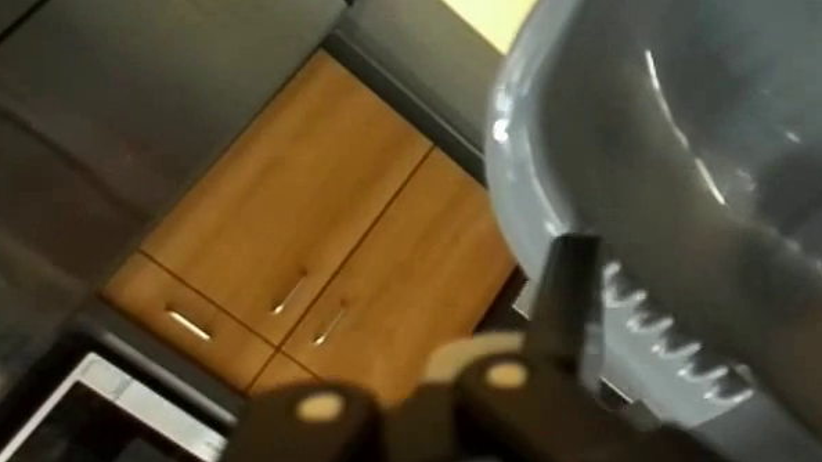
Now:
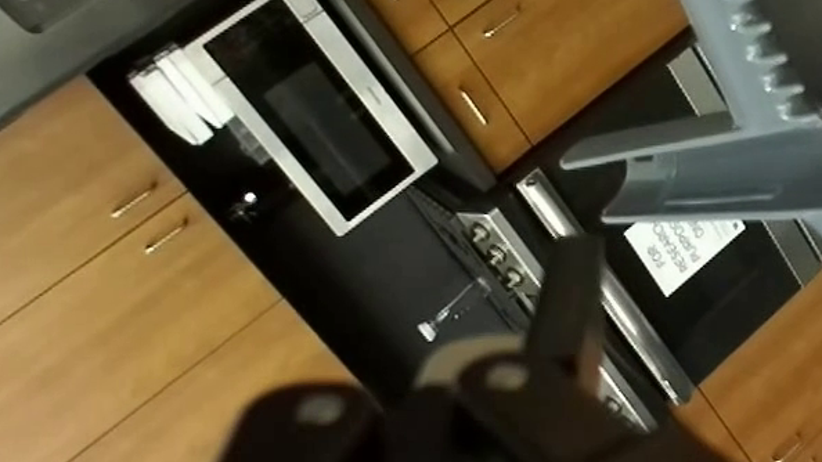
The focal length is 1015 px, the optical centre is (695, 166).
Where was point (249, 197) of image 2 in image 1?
out of view
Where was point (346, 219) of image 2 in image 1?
out of view
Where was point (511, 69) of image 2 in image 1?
[355, 367]
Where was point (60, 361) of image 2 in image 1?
out of view
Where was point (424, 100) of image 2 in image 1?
hidden
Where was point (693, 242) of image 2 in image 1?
out of view
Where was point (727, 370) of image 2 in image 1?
out of view
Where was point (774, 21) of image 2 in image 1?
[671, 311]
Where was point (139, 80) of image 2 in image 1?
out of view
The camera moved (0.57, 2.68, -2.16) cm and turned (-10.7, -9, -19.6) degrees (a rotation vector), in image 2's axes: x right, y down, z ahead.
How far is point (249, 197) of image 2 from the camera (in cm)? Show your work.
In image 1: out of view, so can't triangulate
Depth ≈ 215.4 cm
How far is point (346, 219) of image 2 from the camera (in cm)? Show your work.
In image 1: out of view, so can't triangulate
Depth ≈ 213.3 cm
